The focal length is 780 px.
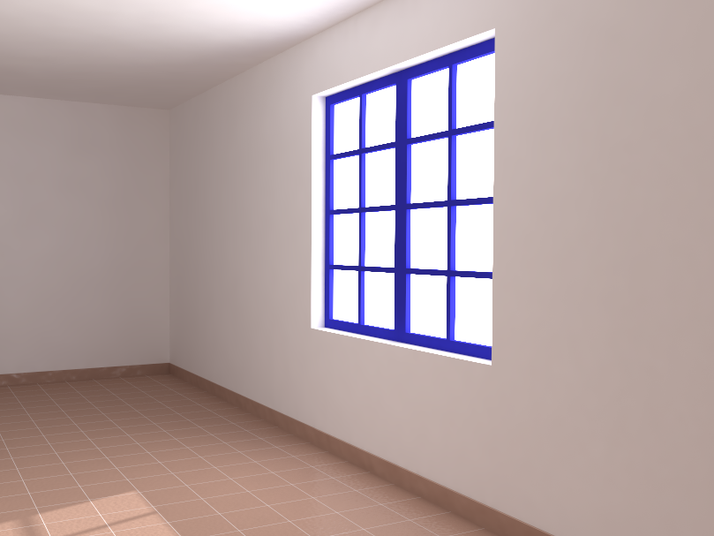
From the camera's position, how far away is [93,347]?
7.09 metres

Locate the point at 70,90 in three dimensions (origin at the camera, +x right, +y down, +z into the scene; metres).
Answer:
(-2.38, -1.47, 6.47)

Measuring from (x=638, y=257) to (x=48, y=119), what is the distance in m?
5.70

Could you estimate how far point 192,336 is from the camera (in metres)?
6.84

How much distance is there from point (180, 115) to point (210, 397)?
2.60m

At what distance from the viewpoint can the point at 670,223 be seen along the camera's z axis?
8.45 ft

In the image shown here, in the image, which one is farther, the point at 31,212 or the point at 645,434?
the point at 31,212

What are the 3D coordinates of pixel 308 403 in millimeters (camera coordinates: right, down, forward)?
(-304, 849, 4882)

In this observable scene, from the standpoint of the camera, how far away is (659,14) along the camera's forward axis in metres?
2.60

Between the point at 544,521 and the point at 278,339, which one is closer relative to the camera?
the point at 544,521

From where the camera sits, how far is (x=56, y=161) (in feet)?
22.6

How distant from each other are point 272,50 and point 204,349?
2.66 m

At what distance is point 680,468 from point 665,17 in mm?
1474

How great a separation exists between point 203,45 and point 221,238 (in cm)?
168

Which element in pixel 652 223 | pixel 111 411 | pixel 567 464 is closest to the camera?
pixel 652 223

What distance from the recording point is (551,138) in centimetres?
304

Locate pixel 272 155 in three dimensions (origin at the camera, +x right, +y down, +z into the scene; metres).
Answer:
(-0.58, -0.76, 5.33)

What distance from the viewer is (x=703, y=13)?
8.08 ft

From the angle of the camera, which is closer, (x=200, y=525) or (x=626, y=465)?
(x=626, y=465)

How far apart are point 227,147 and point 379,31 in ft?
7.44

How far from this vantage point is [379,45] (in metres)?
4.12

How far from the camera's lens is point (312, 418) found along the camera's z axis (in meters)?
4.83

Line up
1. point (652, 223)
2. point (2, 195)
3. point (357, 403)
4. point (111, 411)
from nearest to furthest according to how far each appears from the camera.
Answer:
1. point (652, 223)
2. point (357, 403)
3. point (111, 411)
4. point (2, 195)
